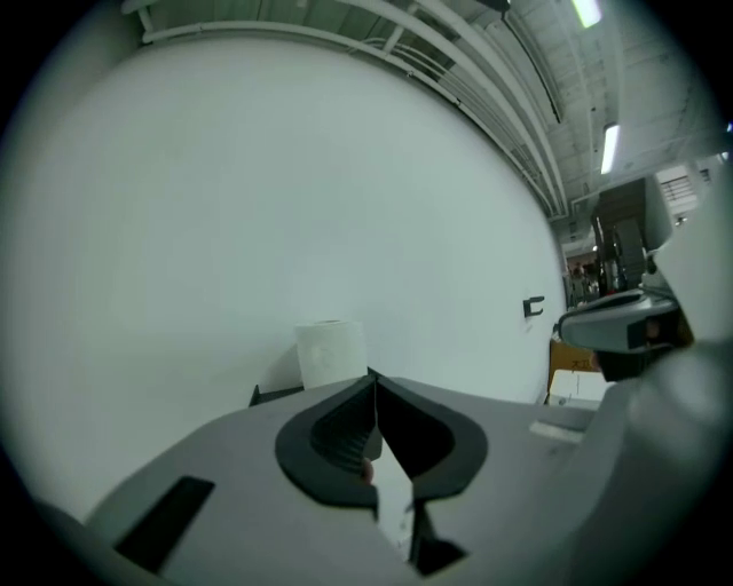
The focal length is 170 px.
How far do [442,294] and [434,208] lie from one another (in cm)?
26.9

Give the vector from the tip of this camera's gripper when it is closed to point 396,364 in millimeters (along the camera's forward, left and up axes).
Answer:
(230, -52, -97)

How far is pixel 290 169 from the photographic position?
0.290m

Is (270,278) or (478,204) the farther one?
(478,204)

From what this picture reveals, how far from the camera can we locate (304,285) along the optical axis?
281mm

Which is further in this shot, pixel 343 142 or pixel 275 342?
pixel 343 142

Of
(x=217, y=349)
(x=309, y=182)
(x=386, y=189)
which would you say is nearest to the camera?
(x=217, y=349)

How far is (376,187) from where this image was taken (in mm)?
387

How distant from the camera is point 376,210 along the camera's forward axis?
1.230ft

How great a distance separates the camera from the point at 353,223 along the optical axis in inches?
13.46

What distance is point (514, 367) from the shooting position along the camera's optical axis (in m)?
0.630

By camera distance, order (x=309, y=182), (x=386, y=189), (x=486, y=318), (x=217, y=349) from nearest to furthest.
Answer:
1. (x=217, y=349)
2. (x=309, y=182)
3. (x=386, y=189)
4. (x=486, y=318)

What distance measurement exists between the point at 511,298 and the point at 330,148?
920mm

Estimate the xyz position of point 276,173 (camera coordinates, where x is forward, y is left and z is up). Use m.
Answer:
(0.276, 0.179, 0.233)

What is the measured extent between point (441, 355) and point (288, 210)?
470mm

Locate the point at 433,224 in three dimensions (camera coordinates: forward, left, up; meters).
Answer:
(0.465, -0.190, 0.196)

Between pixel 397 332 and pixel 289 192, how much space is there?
35.3cm

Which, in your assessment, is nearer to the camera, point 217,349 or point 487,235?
point 217,349

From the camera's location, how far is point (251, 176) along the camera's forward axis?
0.253 m

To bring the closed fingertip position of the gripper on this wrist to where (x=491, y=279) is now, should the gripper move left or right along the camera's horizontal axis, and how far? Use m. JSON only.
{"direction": "right", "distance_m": 0.481}

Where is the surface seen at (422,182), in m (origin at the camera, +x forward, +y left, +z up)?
(0.480, -0.171, 0.348)

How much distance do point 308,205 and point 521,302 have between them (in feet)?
3.527

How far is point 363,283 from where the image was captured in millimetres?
333

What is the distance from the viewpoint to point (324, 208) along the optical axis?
316 mm

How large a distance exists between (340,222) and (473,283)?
0.461 metres

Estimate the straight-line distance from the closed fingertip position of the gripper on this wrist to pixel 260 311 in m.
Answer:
0.221

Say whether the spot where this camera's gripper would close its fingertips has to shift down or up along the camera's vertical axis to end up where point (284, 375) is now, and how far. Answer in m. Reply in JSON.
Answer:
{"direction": "down", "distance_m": 0.080}
